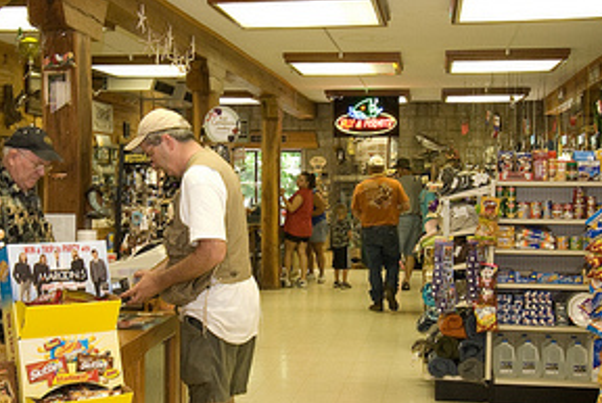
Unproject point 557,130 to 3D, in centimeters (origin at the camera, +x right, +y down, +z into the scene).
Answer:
(452, -126, 1536)

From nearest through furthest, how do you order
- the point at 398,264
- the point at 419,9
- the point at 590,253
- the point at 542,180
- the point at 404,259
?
the point at 590,253 → the point at 542,180 → the point at 419,9 → the point at 398,264 → the point at 404,259

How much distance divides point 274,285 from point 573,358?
6.68 m

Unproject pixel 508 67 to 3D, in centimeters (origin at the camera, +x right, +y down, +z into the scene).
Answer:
(250, -161, 1046)

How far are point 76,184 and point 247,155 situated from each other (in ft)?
37.6

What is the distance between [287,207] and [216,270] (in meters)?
8.94

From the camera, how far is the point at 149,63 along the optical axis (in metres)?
10.4

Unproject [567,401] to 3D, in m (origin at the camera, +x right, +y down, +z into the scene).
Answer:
(1.81, 1.36, 5.88)

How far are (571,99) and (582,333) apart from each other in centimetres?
781

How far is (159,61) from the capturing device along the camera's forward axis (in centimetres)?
983

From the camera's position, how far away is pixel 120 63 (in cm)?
1022

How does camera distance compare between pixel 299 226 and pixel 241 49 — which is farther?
pixel 299 226

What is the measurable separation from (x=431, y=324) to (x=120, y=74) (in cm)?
558

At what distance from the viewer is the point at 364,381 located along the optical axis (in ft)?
21.6

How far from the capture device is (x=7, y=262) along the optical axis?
287cm

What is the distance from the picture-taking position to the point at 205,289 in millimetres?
3605

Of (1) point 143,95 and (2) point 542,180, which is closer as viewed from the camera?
(2) point 542,180

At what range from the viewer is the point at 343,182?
17.3m

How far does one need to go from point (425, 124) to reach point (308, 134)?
2.37 meters

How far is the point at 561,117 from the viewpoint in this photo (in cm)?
1562

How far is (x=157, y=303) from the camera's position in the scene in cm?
446

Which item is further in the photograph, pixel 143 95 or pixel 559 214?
pixel 143 95

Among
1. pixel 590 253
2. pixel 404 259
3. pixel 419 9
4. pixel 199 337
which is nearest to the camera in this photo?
pixel 199 337
